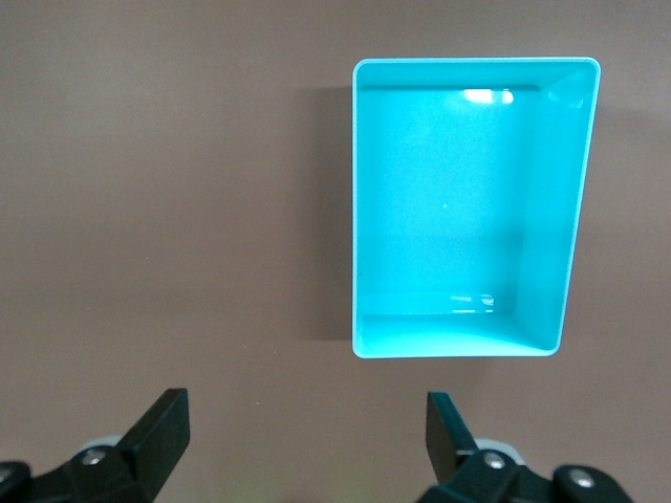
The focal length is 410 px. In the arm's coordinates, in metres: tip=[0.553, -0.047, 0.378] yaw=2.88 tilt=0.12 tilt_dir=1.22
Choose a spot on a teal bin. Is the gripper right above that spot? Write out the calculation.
Teal bin: pixel (472, 147)
Spot straight below the gripper: (329, 230)
Gap right in the picture ≈ 0.181 m
Gap up in the picture ≈ 0.104 m
Picture right, in the arm's axes = (cos(yaw), sin(yaw)) = (cos(2.88), sin(2.88)) = (-0.966, 0.259)
Picture up, in the arm's axes = (-sin(yaw), cos(yaw)) = (-0.259, -0.966)
Move = gap right × picture right + gap up × picture up = 0.181 × (-0.966, 0.259) + 0.104 × (-0.259, -0.966) = (-0.202, -0.054) m
Target = tip + move = (0.553, -0.047) + (-0.202, -0.054) = (0.351, -0.101) m
Distance to move = √((-0.202)² + (-0.054)²) = 0.209 m
Lined up (within 0.02 m)? 0.209 ≥ 0.02, so no
